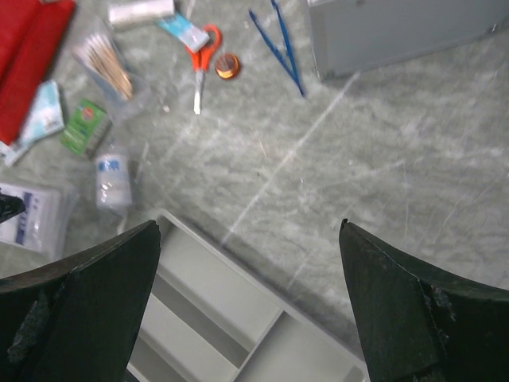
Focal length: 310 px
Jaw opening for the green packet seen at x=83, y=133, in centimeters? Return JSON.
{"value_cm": 4.0}
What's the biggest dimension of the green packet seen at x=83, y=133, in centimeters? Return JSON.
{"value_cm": 5.8}
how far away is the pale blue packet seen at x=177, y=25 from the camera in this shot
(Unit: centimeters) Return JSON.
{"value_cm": 33.4}
